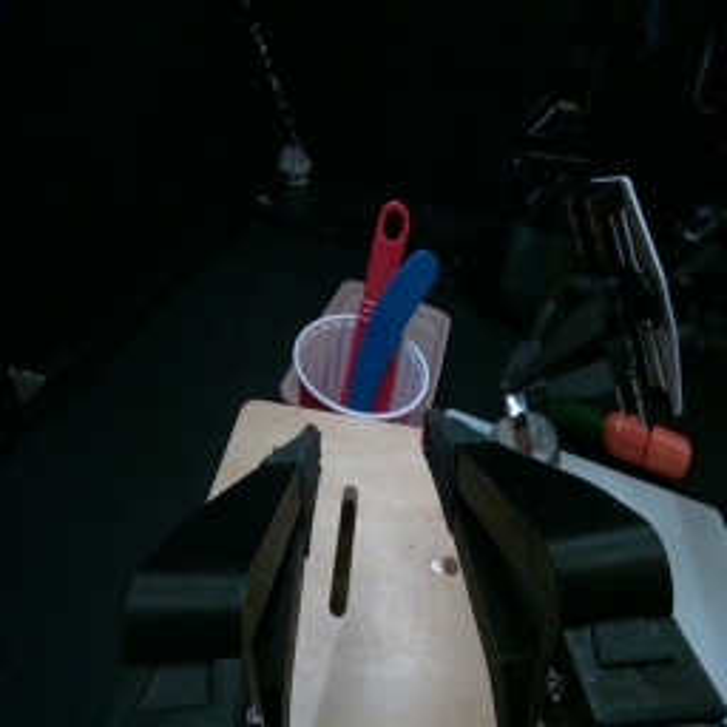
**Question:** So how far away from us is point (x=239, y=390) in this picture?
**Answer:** About 0.453 meters.

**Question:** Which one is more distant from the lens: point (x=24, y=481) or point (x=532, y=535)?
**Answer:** Point (x=24, y=481).

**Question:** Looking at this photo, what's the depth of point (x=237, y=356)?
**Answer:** About 0.486 meters.

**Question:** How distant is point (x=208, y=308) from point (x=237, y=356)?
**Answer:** About 0.085 meters.

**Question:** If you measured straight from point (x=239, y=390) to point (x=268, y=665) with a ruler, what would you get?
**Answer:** About 0.370 meters.

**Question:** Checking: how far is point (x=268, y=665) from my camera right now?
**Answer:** About 0.100 meters.

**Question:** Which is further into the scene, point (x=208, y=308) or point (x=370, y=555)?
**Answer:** Point (x=208, y=308).

